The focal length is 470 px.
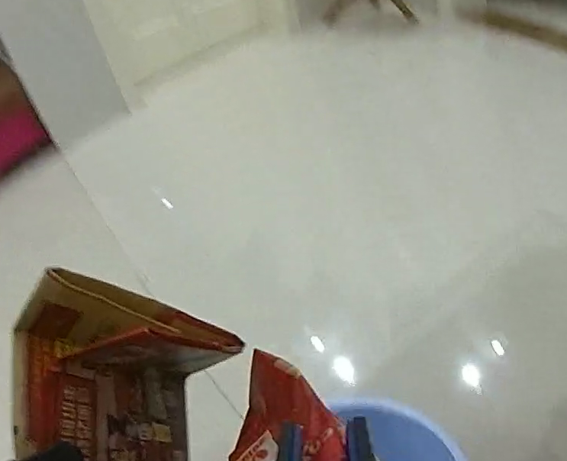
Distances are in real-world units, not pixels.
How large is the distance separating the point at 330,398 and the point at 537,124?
1.04 meters

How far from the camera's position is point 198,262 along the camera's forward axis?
43.24 inches

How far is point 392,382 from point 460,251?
13.43 inches

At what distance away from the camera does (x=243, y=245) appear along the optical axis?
1.10 m

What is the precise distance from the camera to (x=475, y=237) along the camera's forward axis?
3.156 feet

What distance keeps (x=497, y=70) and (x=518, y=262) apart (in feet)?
3.19

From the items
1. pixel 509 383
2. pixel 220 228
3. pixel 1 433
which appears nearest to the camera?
pixel 509 383

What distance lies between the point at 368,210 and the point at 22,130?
5.090 feet

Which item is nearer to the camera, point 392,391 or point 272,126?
point 392,391

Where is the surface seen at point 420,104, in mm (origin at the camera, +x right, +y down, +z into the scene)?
(423, -410, 1417)

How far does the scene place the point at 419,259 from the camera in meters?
0.95

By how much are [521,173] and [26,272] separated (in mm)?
1411

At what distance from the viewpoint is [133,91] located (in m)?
1.92

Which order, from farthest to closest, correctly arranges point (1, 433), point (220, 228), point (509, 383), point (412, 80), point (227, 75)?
1. point (227, 75)
2. point (412, 80)
3. point (220, 228)
4. point (1, 433)
5. point (509, 383)

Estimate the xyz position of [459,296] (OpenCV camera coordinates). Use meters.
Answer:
(0.340, 0.121, 0.859)

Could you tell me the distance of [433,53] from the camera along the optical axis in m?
1.72

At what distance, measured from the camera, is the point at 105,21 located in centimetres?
169.8

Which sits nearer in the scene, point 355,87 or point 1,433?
point 1,433

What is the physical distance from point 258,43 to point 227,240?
4.657 ft

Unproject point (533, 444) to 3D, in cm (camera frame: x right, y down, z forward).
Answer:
(39.7, 32.7, 61.2)

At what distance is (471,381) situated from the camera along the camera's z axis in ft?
2.37

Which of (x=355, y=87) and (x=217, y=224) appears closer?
(x=217, y=224)

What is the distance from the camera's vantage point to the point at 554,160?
1106 mm
